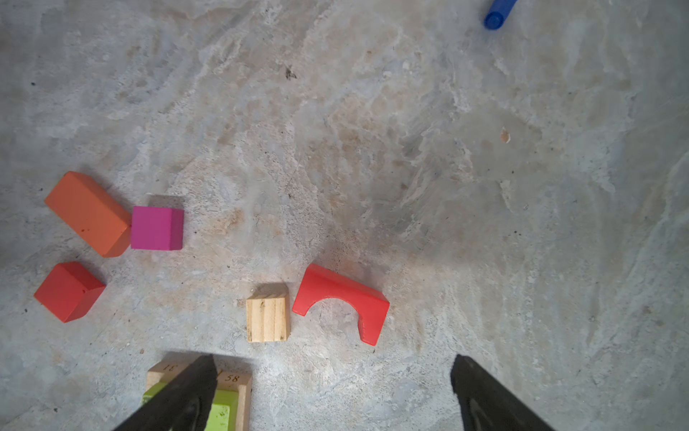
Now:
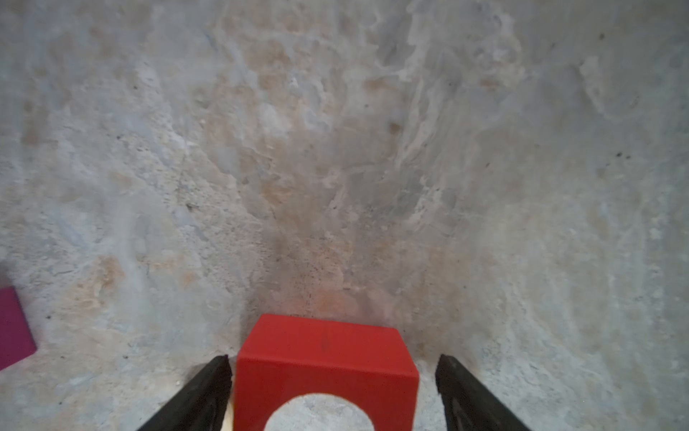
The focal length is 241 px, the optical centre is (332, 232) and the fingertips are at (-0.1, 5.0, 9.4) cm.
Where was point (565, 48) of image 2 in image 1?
[494, 172]
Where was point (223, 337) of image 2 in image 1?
[285, 270]
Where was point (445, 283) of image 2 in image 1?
[413, 275]
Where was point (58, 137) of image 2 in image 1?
[236, 144]
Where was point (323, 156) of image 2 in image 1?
[364, 190]
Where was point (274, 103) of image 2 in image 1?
[347, 158]
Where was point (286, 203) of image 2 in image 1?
[340, 208]
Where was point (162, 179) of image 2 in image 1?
[280, 178]
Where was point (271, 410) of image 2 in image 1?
[314, 301]
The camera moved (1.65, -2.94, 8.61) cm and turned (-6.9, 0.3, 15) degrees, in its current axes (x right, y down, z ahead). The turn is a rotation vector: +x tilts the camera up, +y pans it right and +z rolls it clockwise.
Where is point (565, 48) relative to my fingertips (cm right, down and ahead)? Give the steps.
In image 1: (494, 172)
Lens distortion: small
With the camera's turn undone = (494, 172) rotated by (6.9, -0.3, -15) degrees = (474, 98)
Disparity in x = 474 - 565 = -91 px
Pixels from centre = 474 - 332 = 142 px
Depth = (focal length * move right - pixels from centre * move ahead) / disparity = (241 * 1.65 - 142 * 8.61) / (-91) = (397.65 - 1222.62) / (-91) = -824.97 / (-91) = 9.1 cm
Right of the camera ≈ 8.8 cm
Down from the camera ≈ -6.4 cm
From the fingertips = (right, down, depth) - fingertips = (8.8, -6.4, 9.1) - (-0.1, 5.0, 9.4) = (8.9, -11.4, -0.3) cm
Between the fingers? no
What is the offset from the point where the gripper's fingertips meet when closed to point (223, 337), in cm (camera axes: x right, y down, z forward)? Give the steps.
In image 1: (285, 270)
Lens distortion: small
With the camera's turn undone = (285, 270) rotated by (6.9, -0.3, -15) degrees = (292, 252)
Disparity in y = 252 - 337 = -85 px
Pixels from centre = 252 - 232 = 20 px
Depth = (focal length * move down - pixels from centre * move ahead) / disparity = (241 * (-2.94) - 20 * 8.61) / (-85) = (-708.54 - 172.2) / (-85) = -880.74 / (-85) = 10.4 cm
Right of the camera ≈ -4.7 cm
Down from the camera ≈ 4.2 cm
From the fingertips = (right, down, depth) - fingertips = (-4.7, 4.2, 10.4) - (-0.1, 5.0, 9.4) = (-4.6, -0.8, 1.0) cm
Between the fingers? maybe
